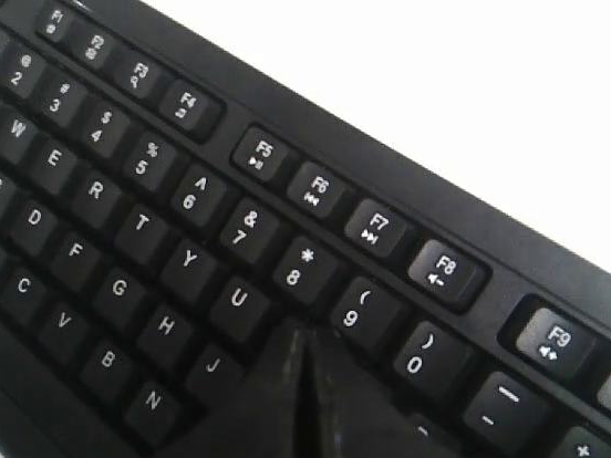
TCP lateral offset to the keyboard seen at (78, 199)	6.8cm left
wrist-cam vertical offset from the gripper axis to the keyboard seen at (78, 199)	2.8cm up
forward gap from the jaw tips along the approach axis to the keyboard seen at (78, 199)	6.1cm
